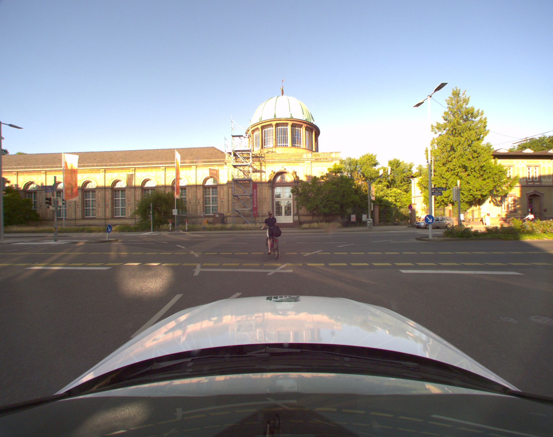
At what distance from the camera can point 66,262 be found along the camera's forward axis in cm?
770

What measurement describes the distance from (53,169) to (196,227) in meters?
27.3

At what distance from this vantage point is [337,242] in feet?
39.5

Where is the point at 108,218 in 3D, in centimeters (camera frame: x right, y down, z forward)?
(-2668, 22, 3209)

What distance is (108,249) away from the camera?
35.6 feet

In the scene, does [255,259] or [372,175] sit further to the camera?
[372,175]

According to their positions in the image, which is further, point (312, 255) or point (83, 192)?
point (83, 192)

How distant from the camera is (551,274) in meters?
5.32

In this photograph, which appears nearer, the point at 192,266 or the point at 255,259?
the point at 192,266

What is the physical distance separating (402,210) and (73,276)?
4145 cm

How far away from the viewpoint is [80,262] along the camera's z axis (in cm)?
766

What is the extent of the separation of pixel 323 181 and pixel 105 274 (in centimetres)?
2706

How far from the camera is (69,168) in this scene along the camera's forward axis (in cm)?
2710

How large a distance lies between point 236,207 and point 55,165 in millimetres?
29997

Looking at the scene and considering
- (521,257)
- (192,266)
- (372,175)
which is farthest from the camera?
(372,175)

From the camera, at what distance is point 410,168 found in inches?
2311

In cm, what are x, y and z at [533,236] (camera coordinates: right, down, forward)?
(1455, 108, 1191)

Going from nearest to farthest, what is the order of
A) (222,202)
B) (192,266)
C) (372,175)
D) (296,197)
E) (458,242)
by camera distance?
(192,266) < (458,242) < (296,197) < (222,202) < (372,175)

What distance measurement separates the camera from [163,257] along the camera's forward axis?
833 centimetres

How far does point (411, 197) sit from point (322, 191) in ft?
136

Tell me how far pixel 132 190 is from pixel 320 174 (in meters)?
28.6

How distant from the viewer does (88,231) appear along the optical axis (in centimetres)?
2594

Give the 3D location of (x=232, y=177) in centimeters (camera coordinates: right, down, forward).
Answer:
(-645, -526, 2775)
